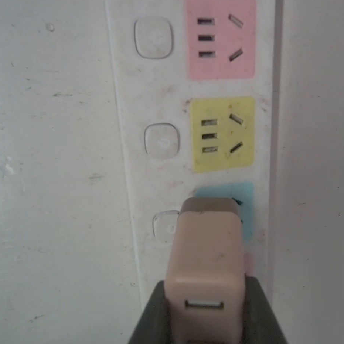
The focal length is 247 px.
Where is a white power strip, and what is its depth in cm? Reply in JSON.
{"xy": [153, 113], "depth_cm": 12.0}
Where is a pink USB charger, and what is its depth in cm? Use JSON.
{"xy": [204, 247], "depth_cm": 8.5}
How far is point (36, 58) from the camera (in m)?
0.12
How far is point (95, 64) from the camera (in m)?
0.13
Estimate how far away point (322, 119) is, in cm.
18.8
